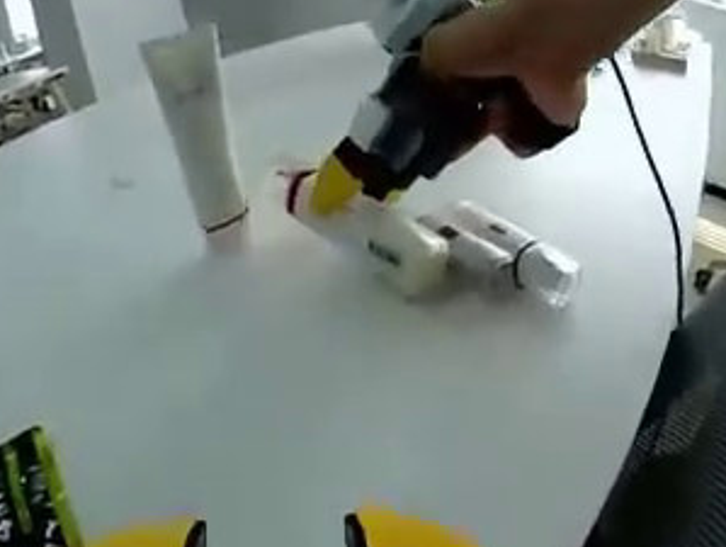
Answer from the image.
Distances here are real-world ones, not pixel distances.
The distance from the spot at (x=49, y=358) to the spot at (x=224, y=494) is 19 centimetres.
The distance from the spot at (x=625, y=470) to the spot at (x=508, y=98) is 22 centimetres.
The distance from the spot at (x=312, y=23) to the spot at (x=392, y=353) is 316 centimetres.
By my estimate, the spot at (x=49, y=358) is 32 centimetres from the camera.
In terms of distance to the camera, between the spot at (x=508, y=98) and the spot at (x=224, y=494) the larger belongs to the spot at (x=508, y=98).
Of the spot at (x=625, y=470) and the spot at (x=423, y=35), the one with the larger depth is the spot at (x=423, y=35).
